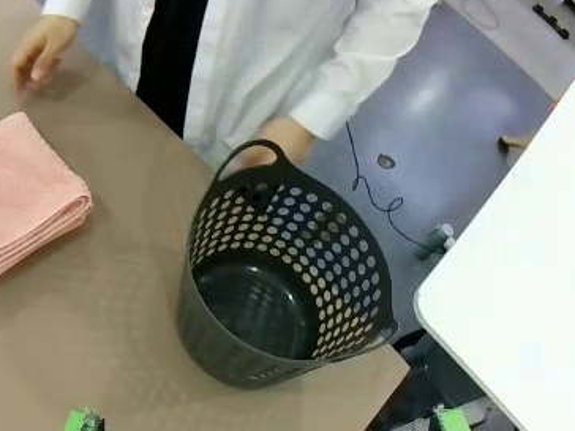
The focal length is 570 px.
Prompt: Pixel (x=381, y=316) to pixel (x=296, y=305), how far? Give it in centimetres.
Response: They're about 20.0 cm apart.

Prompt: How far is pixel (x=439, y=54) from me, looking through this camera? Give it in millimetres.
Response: About 2919 mm from the camera.

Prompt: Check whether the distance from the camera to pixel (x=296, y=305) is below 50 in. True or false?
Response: true

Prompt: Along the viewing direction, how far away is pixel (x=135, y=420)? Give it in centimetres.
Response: 65.9 cm, roughly.

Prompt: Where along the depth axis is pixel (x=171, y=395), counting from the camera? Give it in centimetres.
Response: Looks like 69.3 cm.

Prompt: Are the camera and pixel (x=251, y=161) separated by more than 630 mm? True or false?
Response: true

